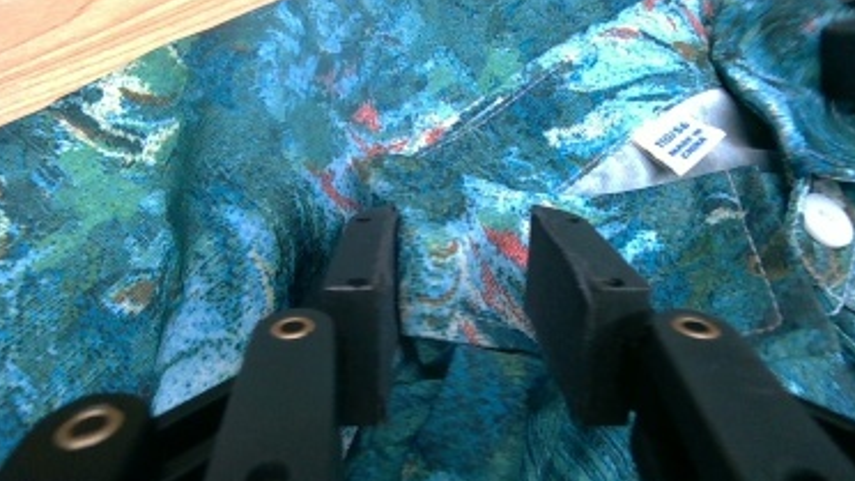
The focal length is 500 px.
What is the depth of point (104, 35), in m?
0.139
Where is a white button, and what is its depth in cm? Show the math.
Location: (828, 224)
Edges: (805, 200), (847, 242)
Apparent size = √((847 − 805)² + (242 − 200)²) = 59 px
Actual size ≈ 1.2 cm
Depth = focal length × actual size ÷ apparent size = 500 × 1.2 ÷ 59 = 10.2 cm
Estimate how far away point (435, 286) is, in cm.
9.0
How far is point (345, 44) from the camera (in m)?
0.113
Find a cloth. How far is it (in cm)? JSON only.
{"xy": [440, 88], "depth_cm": 11.7}
